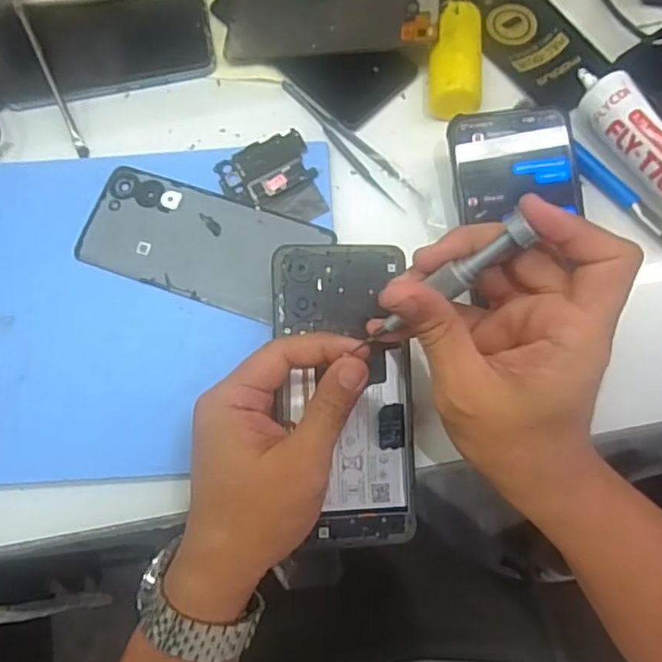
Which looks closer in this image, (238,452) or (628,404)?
(238,452)

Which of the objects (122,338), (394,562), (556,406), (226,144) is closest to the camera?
(556,406)

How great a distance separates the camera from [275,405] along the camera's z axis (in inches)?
12.90

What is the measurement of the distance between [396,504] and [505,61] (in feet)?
1.080

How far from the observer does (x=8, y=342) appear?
0.387 m

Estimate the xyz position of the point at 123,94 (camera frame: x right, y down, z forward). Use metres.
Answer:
(-0.154, -0.175, 0.447)

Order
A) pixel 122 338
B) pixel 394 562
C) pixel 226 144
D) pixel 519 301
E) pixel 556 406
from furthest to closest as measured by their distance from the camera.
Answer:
1. pixel 394 562
2. pixel 226 144
3. pixel 122 338
4. pixel 519 301
5. pixel 556 406

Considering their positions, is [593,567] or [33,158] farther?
[33,158]

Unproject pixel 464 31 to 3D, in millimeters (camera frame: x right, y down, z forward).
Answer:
(92, -205, 415)

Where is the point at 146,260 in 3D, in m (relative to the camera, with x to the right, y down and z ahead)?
(-0.121, -0.047, 0.397)

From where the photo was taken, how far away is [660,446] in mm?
1097

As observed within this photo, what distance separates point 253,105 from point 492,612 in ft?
1.469

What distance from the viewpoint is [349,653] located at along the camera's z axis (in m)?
0.477

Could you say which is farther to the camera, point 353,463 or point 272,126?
point 272,126

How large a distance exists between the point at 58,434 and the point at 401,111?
318 mm

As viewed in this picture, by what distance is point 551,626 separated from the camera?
50.6 centimetres

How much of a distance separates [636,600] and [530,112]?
0.942 ft

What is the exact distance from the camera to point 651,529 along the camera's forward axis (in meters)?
0.294

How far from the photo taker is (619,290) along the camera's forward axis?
0.850ft

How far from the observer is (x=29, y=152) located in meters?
0.436

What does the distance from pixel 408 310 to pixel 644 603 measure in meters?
0.188

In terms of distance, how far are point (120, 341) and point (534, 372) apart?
0.823ft

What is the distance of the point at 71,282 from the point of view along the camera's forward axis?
0.396m
